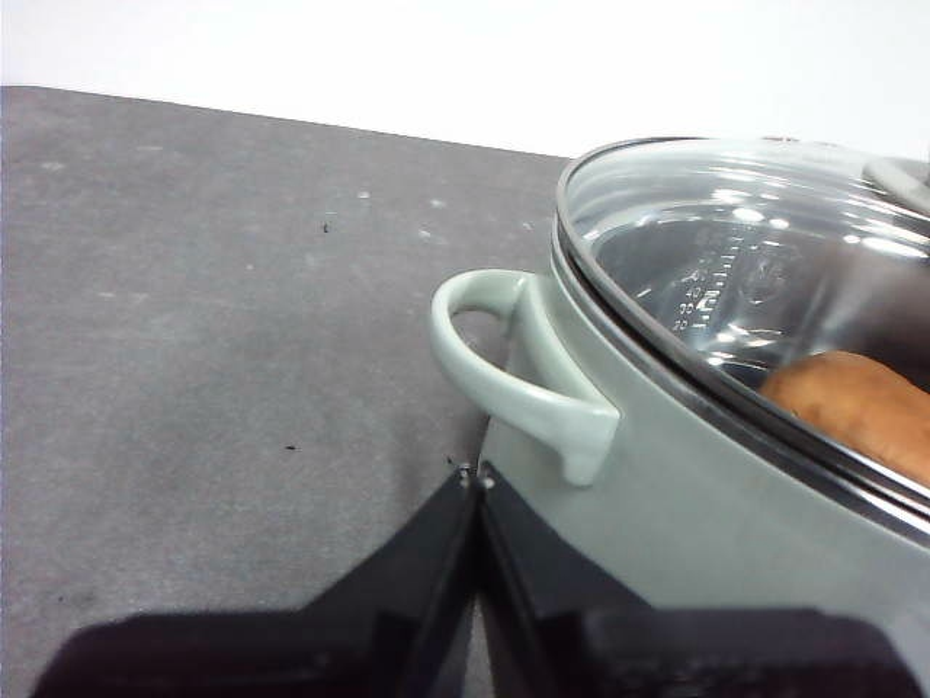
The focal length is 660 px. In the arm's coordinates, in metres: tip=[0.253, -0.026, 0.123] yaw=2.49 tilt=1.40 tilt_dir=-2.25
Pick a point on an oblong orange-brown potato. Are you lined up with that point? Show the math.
Oblong orange-brown potato: pixel (856, 407)
Going straight down, the gripper lands: below the picture
Offset right in the picture ≈ 0.150 m
Offset up in the picture ≈ 0.104 m
Picture right, in the arm's axes = (cos(yaw), sin(yaw)) = (cos(2.49), sin(2.49)) = (-0.795, 0.606)
Picture up, in the arm's axes = (-sin(yaw), cos(yaw)) = (-0.606, -0.795)
Move = offset right × picture right + offset up × picture up = 0.150 × (-0.795, 0.606) + 0.104 × (-0.606, -0.795) = (-0.182, 0.008) m
New position = tip + move = (0.253, -0.026) + (-0.182, 0.008) = (0.071, -0.018) m
Length of the move = √((-0.182)² + 0.008²) = 0.182 m
Lined up (within 0.02 m)? 0.182 ≥ 0.02, so no
